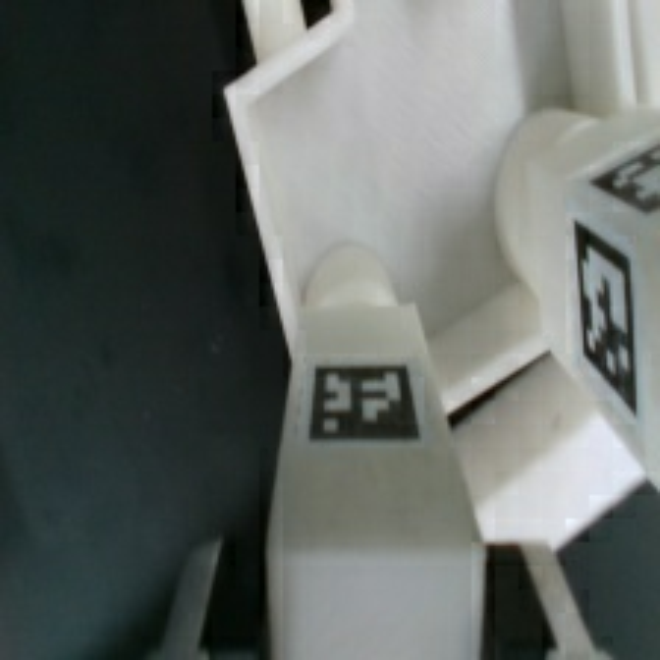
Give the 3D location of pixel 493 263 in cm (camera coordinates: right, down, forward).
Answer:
(5.5, -1.2, 16.0)

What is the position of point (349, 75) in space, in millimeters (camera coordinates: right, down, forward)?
(5, -44, 145)

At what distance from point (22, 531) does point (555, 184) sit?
0.607ft

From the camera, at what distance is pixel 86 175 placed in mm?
146

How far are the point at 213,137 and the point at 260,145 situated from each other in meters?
0.015

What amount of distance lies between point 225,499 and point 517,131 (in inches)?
4.84

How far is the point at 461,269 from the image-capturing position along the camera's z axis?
6.28 inches

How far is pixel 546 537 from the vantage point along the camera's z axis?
0.147m

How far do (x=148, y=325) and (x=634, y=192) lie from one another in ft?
0.458

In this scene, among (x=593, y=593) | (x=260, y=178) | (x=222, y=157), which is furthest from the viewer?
(x=593, y=593)

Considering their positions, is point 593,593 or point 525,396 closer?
point 525,396

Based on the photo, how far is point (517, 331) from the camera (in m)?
0.148

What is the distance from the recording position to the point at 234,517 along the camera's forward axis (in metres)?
0.170

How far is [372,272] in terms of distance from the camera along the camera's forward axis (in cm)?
14.9

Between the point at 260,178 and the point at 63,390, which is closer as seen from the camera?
the point at 260,178

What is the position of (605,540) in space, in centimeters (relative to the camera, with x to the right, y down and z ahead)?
(10.6, 4.8, 18.4)

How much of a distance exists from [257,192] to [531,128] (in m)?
0.087

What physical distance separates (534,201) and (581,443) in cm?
4.4

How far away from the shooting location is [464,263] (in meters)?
0.159

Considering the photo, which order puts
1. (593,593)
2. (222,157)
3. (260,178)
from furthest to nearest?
1. (593,593)
2. (222,157)
3. (260,178)

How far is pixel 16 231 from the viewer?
0.483ft

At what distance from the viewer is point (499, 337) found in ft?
0.494
